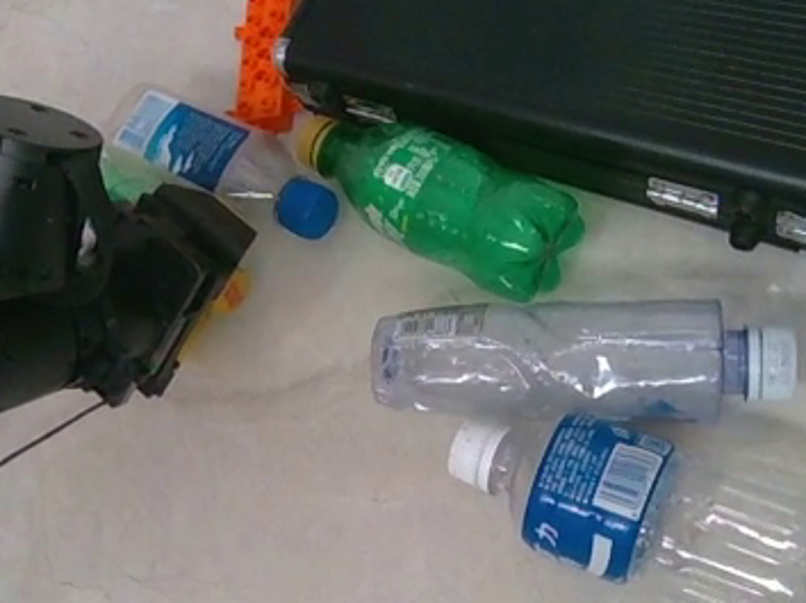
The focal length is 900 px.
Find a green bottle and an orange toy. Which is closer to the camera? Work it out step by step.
Green bottle: pixel (431, 194), depth ≈ 43.5 cm
Orange toy: pixel (269, 105), depth ≈ 54.0 cm
Compare the depths: 43.5 < 54.0
Closer: green bottle
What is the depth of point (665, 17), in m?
0.40
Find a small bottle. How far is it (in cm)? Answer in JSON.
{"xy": [217, 155], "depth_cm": 49.8}
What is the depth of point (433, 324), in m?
0.42
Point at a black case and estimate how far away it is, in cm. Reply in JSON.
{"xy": [663, 14], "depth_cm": 40.5}
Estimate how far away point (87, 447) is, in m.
0.55
